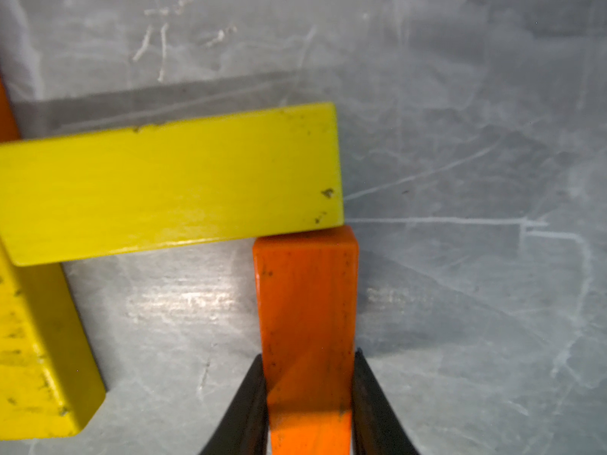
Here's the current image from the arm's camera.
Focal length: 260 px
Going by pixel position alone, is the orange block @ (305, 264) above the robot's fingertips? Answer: yes
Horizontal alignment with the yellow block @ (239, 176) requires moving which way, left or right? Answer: left
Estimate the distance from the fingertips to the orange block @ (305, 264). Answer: about 47 mm
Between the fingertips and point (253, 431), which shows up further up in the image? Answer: the fingertips
